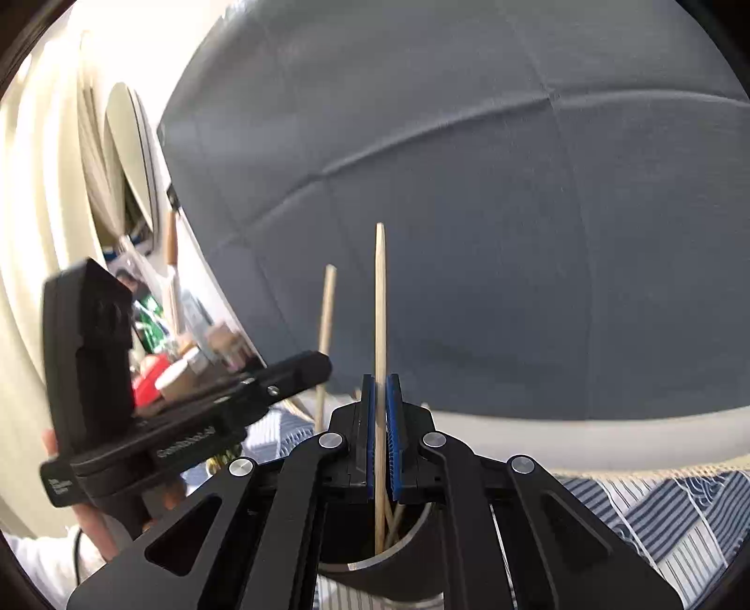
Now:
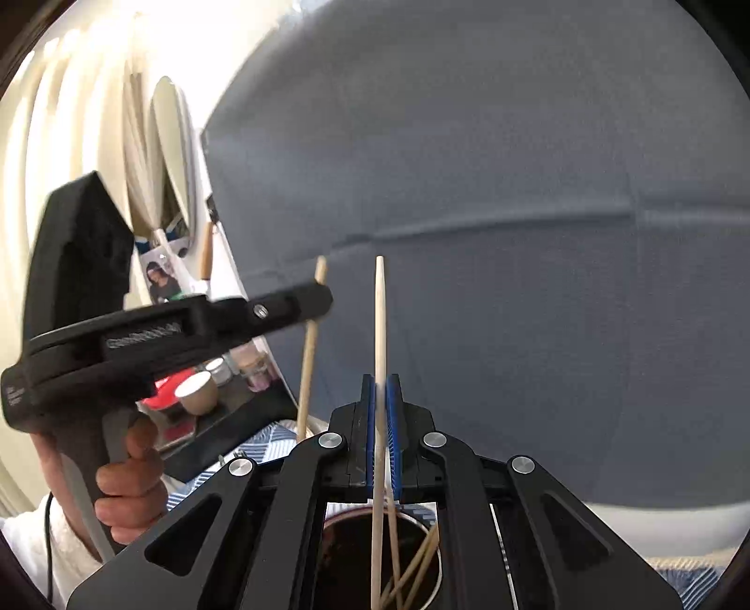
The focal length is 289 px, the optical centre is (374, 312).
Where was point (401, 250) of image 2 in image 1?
[348, 179]
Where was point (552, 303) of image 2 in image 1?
[494, 197]
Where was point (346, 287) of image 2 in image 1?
[302, 233]
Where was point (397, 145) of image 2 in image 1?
[333, 89]
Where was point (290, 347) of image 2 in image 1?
[260, 316]
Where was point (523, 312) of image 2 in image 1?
[468, 211]
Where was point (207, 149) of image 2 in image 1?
[164, 141]
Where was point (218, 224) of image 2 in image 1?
[180, 210]
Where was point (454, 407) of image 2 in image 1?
[424, 333]
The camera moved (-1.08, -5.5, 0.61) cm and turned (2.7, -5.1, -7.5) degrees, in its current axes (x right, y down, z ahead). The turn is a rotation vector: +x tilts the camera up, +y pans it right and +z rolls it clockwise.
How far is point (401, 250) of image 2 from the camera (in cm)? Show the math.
In image 1: (348, 179)
Lens distortion: too large to triangulate
Depth ≈ 23.8 cm
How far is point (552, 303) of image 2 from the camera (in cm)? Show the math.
In image 1: (494, 197)
Lens distortion: too large to triangulate
Depth ≈ 17.2 cm
